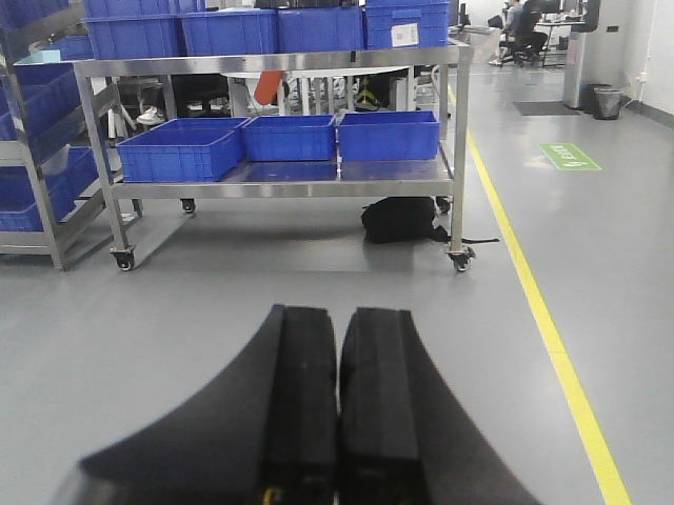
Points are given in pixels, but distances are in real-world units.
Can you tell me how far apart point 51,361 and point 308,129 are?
1.357 m

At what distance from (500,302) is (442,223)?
71.4cm

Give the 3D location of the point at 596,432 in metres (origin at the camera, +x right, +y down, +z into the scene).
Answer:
(0.671, 0.505, 1.301)

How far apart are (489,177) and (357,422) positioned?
11.079ft

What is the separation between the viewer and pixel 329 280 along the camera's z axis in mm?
2085

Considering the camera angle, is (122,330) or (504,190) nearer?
(122,330)

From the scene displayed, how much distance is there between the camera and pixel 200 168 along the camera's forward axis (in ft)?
6.965

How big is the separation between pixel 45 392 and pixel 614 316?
1823 millimetres

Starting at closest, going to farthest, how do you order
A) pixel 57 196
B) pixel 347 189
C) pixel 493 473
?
pixel 493 473 < pixel 347 189 < pixel 57 196

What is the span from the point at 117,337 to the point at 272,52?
3.839ft

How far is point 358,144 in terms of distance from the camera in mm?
2326

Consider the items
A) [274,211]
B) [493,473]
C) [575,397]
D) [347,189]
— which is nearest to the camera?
[493,473]

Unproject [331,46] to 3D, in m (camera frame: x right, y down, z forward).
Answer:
(0.022, -0.703, 2.007)

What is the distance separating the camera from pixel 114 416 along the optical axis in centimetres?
143.3

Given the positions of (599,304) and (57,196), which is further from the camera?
(57,196)

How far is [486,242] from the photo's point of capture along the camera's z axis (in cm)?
236.5

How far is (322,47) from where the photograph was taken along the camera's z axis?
2.013m

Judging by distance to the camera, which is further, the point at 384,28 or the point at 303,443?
the point at 384,28

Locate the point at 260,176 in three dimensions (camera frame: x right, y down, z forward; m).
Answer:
(-0.272, -0.224, 2.180)

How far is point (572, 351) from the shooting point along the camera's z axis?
1604 millimetres

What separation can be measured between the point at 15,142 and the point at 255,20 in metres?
1.066

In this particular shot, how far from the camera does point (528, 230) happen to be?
2.466 meters

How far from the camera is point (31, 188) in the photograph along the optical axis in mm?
2419
